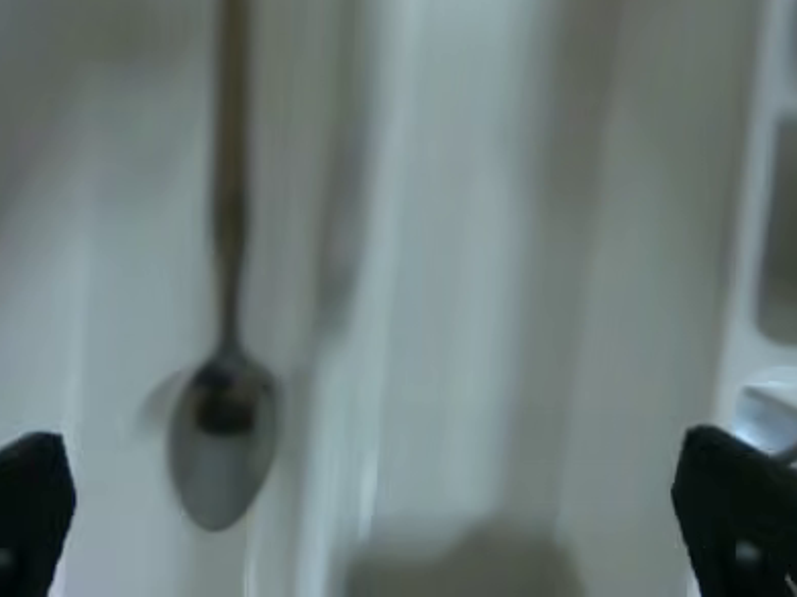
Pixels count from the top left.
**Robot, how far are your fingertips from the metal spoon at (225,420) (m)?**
Distance is 0.087 meters.

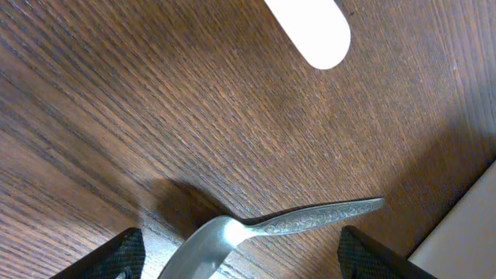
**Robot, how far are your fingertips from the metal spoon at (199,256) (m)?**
Distance is 0.026 meters.

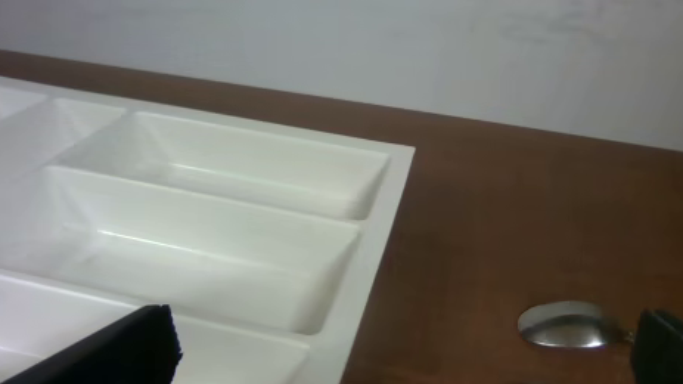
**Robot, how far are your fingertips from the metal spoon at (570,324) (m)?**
Distance is 0.274 meters.

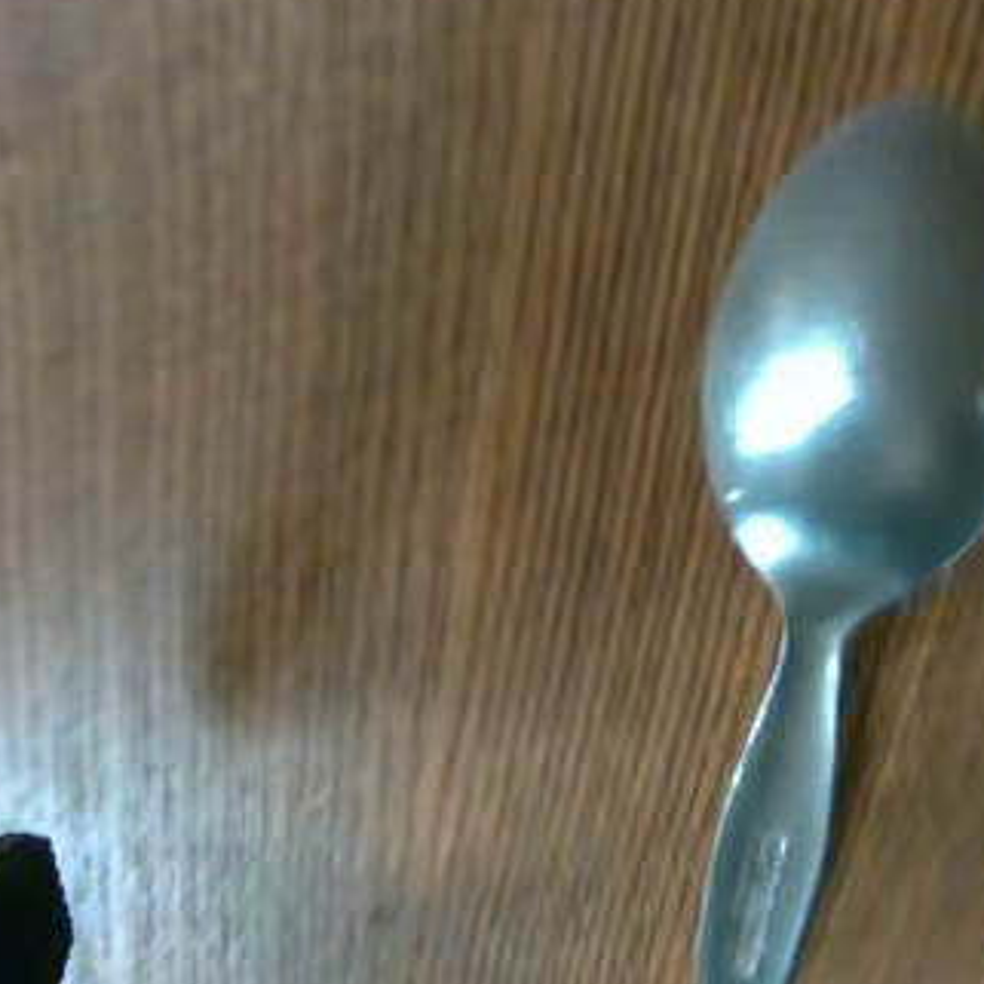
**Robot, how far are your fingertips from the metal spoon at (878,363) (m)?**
Distance is 0.059 meters.

